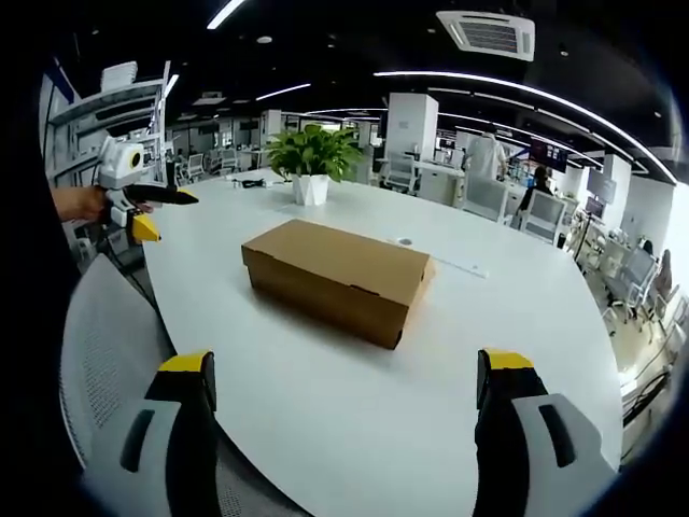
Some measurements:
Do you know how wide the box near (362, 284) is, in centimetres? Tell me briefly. About 16 cm, judging by the image.
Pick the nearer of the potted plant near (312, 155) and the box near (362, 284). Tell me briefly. The box.
